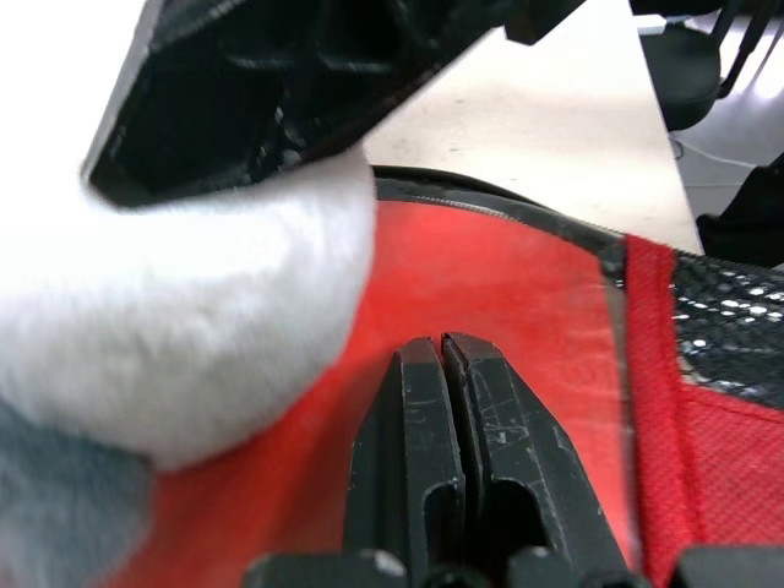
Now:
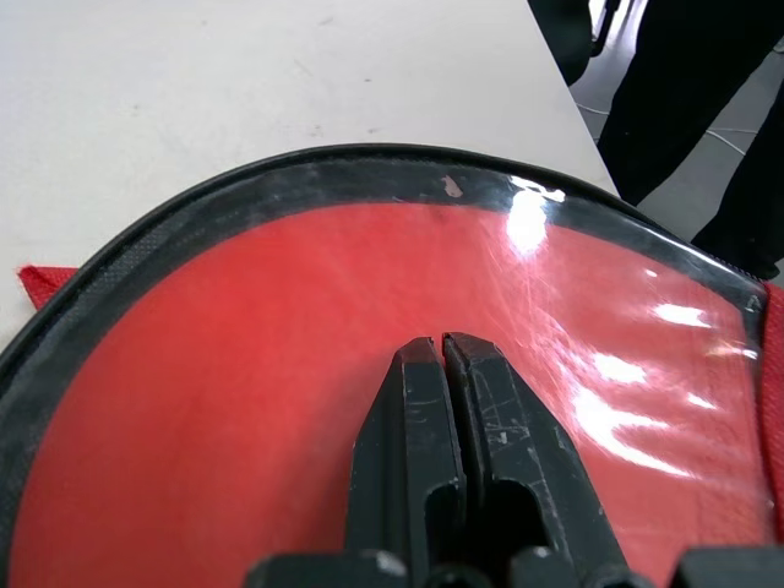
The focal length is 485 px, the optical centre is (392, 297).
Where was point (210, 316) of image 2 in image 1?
hidden
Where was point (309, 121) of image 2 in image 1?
[428, 134]
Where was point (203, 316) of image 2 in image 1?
hidden
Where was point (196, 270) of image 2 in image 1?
hidden
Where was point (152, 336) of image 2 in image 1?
hidden
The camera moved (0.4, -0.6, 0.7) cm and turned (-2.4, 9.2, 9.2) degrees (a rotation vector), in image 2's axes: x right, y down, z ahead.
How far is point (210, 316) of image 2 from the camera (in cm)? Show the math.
In image 1: hidden, so can't triangulate
Depth ≈ 11.1 cm
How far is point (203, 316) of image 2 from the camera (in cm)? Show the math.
In image 1: hidden, so can't triangulate
Depth ≈ 11.1 cm
